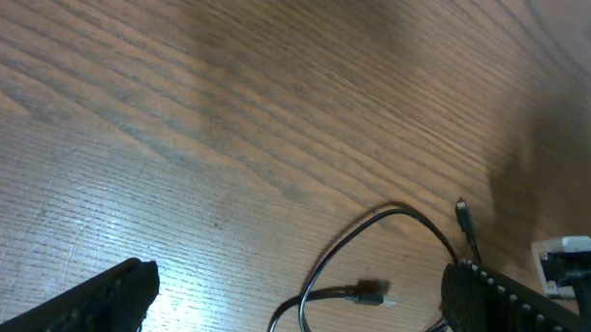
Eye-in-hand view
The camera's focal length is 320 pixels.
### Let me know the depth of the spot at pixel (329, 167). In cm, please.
The depth is 24.2 cm.

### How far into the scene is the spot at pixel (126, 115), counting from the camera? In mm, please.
Roughly 199 mm.

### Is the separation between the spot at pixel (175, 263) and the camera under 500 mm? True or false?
true

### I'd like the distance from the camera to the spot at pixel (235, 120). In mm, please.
Its depth is about 218 mm.

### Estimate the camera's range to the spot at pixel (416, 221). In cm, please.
About 27.3 cm from the camera.

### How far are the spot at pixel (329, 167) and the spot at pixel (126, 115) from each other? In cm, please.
Just about 14.3 cm.

